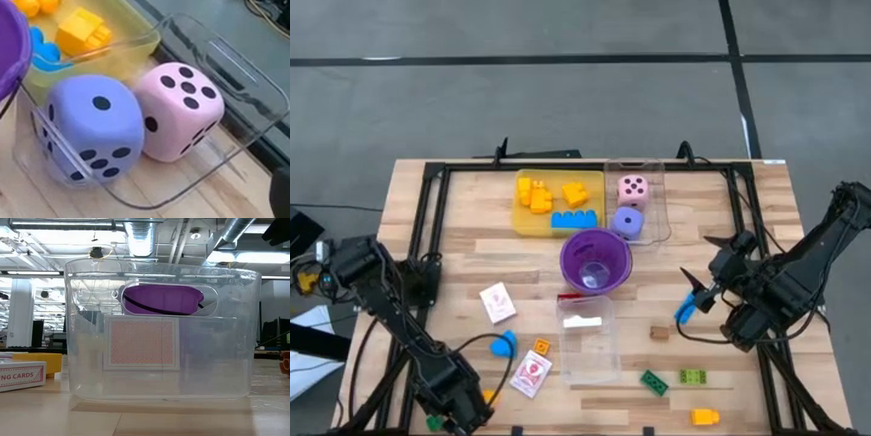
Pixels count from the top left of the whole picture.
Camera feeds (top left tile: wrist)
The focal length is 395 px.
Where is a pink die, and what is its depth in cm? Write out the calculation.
Location: (180, 110)
Endpoints: (140, 79), (200, 139)
Apparent size = sqrt((200 - 140)^2 + (139 - 79)^2) = 85 px
Real size: about 8.8 cm
Distance from the camera = focal length * real size / apparent size = 395 * 8.8 / 85 = 40.9 cm
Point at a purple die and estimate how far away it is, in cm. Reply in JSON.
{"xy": [91, 130], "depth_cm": 33.3}
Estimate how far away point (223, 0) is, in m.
2.759
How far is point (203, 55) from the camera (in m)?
0.469
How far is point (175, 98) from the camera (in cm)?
39.4
